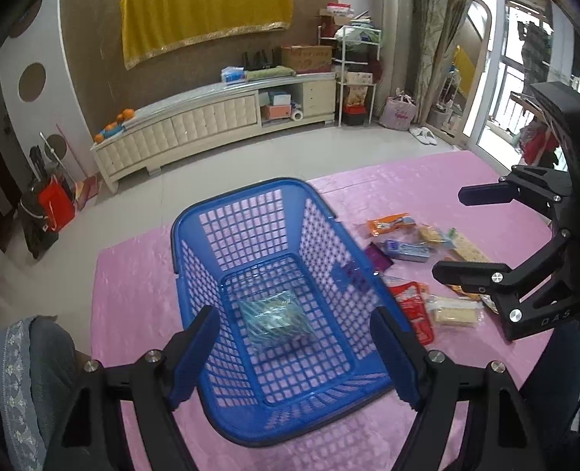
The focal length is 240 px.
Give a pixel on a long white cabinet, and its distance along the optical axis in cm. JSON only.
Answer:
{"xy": [197, 124], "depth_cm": 127.7}

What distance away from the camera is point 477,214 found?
0.427m

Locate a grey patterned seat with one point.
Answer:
(27, 356)

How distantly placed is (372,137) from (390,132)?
231 millimetres

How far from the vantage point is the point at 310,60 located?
50.76 inches

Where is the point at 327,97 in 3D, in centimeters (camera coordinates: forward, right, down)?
(149.6, 26.8, -100.0)

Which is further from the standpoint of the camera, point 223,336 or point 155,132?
point 155,132

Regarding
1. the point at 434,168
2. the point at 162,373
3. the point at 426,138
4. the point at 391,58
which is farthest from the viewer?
the point at 426,138

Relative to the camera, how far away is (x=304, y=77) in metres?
1.320

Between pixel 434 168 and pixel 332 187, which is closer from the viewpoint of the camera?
pixel 332 187

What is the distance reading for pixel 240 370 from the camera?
24.5 centimetres

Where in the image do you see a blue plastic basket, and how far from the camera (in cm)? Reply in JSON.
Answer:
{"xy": [251, 190], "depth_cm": 29.1}

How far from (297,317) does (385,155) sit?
4.687ft

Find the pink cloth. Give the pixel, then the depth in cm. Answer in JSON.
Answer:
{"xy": [135, 279], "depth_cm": 35.2}

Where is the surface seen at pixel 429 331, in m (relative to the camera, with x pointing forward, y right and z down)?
(0.238, 0.171, 0.116)

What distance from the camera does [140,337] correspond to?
0.926 ft

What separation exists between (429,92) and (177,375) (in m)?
2.347

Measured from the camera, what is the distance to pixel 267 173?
1.281 m

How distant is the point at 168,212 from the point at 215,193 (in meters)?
0.272

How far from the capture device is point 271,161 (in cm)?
135.4

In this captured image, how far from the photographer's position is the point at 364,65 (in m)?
1.320
